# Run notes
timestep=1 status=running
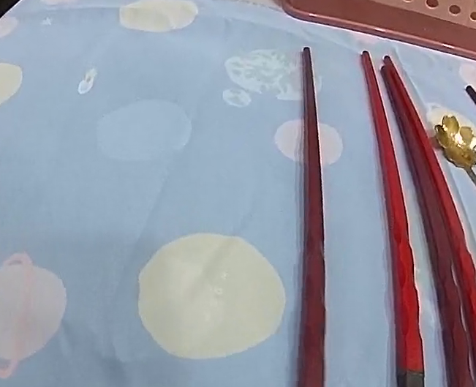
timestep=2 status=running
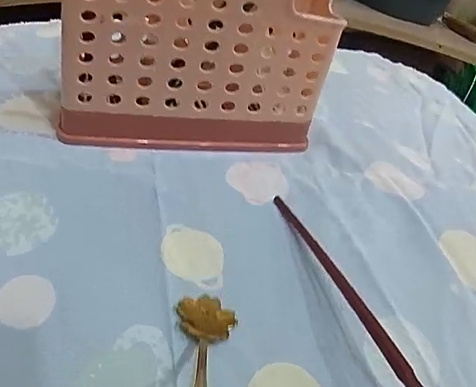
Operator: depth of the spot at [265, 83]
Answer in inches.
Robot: about 11.8 inches
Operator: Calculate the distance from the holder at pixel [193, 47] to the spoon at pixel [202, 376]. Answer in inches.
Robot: about 7.6 inches
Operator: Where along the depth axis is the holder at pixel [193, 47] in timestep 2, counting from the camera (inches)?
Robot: about 10.6 inches
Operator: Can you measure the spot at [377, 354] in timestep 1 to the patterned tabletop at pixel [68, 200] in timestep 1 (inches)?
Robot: about 4.8 inches
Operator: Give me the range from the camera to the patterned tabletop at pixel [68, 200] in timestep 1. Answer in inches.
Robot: about 6.4 inches
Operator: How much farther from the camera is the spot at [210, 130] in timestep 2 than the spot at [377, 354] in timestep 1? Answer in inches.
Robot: 7.1 inches
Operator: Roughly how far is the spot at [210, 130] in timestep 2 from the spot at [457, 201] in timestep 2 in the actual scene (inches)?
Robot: about 7.9 inches
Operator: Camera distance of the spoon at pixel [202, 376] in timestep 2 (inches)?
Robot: about 7.0 inches
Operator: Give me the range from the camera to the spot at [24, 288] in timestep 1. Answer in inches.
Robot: about 5.3 inches
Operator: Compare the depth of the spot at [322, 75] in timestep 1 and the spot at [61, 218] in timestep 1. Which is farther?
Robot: the spot at [322, 75] in timestep 1
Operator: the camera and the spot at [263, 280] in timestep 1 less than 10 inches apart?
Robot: yes
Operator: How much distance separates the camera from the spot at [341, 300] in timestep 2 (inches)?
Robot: about 9.0 inches
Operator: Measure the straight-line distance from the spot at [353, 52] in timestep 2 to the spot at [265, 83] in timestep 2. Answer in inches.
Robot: about 13.6 inches
